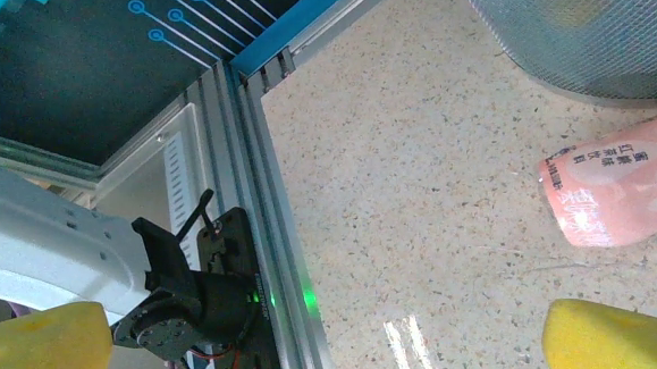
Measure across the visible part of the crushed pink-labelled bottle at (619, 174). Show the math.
Actual size: about 5.6 cm
Edges: (606, 136), (641, 239)
Size in the image = sqrt((641 - 606)^2 + (239 - 136)^2) = 109 px
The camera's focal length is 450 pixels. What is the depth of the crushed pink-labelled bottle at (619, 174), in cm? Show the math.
Distance = focal length * actual size / size in the image = 450 * 5.6 / 109 = 23.1 cm
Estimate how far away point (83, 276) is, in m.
0.270
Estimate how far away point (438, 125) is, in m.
0.364
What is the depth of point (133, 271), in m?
0.296
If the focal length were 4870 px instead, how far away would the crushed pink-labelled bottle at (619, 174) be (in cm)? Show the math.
Distance = focal length * actual size / size in the image = 4870 * 5.6 / 109 = 250.2 cm
